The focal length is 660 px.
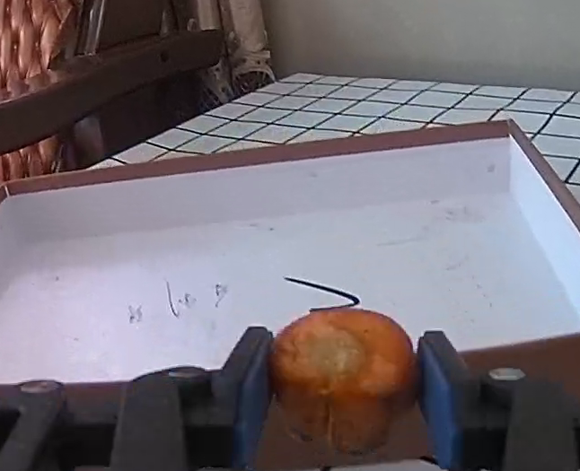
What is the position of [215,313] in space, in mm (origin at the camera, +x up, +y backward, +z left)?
(-39, -329, 37)

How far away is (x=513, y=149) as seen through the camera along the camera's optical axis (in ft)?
1.223

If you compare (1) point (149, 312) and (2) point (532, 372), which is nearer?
(2) point (532, 372)

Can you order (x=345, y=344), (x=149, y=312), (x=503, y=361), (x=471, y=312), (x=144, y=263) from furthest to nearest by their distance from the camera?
1. (x=144, y=263)
2. (x=149, y=312)
3. (x=471, y=312)
4. (x=503, y=361)
5. (x=345, y=344)

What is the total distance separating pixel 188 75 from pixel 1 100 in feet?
0.851

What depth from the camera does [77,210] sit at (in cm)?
42.1

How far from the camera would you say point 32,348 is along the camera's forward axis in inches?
12.77

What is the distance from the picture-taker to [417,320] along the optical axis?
29.7 cm

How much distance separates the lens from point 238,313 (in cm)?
32.5

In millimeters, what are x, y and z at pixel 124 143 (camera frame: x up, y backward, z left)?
(98, -708, 180)

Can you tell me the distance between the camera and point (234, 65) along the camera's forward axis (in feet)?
2.606

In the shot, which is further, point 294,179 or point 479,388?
point 294,179

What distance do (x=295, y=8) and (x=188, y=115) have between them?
0.590 feet

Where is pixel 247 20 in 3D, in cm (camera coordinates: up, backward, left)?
(25.5, -77.1, 5.3)

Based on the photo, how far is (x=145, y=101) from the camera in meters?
0.712

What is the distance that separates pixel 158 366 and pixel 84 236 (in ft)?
0.534

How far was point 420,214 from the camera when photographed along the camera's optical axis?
1.260 ft

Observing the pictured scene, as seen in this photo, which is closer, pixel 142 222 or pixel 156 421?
pixel 156 421

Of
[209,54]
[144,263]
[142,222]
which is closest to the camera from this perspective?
[144,263]

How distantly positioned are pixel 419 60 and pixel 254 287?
1.413ft

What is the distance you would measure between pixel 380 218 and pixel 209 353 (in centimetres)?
14.1

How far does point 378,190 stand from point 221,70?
1.521 ft

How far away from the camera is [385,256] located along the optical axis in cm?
35.2
